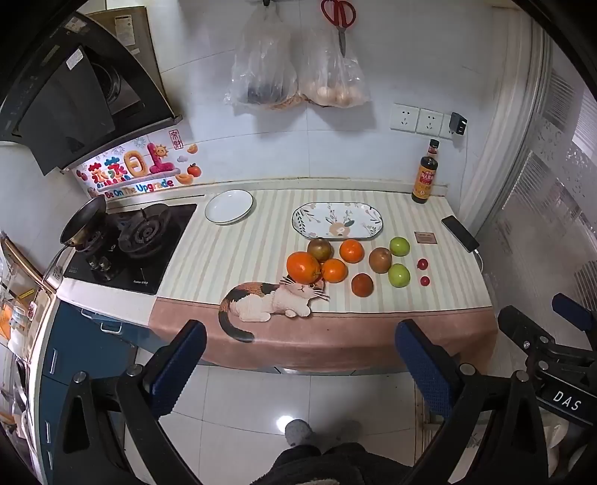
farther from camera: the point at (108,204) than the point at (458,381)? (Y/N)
Y
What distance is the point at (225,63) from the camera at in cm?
45.9 cm
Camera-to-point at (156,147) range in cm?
67.9 cm
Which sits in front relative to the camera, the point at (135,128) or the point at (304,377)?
The point at (135,128)
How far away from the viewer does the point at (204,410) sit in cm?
97.7 cm
